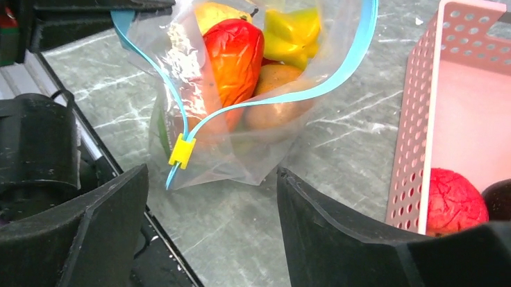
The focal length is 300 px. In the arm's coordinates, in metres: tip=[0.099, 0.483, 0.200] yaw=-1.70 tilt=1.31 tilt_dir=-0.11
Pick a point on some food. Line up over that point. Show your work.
Food: at (293, 29)
Spot straight below the gripper: (231, 227)
Error right in the picture: about 0.060 m
Error up in the picture: about 0.134 m
Picture right, in the arm's axes = (cos(yaw), sin(yaw)) = (cos(-1.70), sin(-1.70)) = (-0.129, -0.992)
Picture up, in the arm's axes = (-sin(yaw), cos(yaw)) = (0.992, -0.129)
Move = error right * picture right + error up * picture up = 0.060 * (-0.129, -0.992) + 0.134 * (0.992, -0.129) = (0.125, -0.077) m
Goal = tip + move = (0.099, 0.483) + (0.125, -0.077) = (0.224, 0.406) m
Length of the move = sqrt(0.125^2 + (-0.077)^2) = 0.147 m
Already lined up (within 0.02 m)? 0.147 >= 0.02, so no
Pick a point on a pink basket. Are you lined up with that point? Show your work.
Pink basket: at (455, 129)
Spot straight below the gripper: (231, 227)
Error right in the picture: about 0.263 m
Error up in the picture: about 0.106 m
Picture right, in the arm's axes = (cos(yaw), sin(yaw)) = (cos(-1.70), sin(-1.70)) = (-0.129, -0.992)
Picture up, in the arm's axes = (-sin(yaw), cos(yaw)) = (0.992, -0.129)
Move = error right * picture right + error up * picture up = 0.263 * (-0.129, -0.992) + 0.106 * (0.992, -0.129) = (0.071, -0.275) m
Goal = tip + move = (0.099, 0.483) + (0.071, -0.275) = (0.170, 0.208) m
Length of the move = sqrt(0.071^2 + (-0.275)^2) = 0.284 m
Lined up (within 0.02 m)? 0.284 >= 0.02, so no
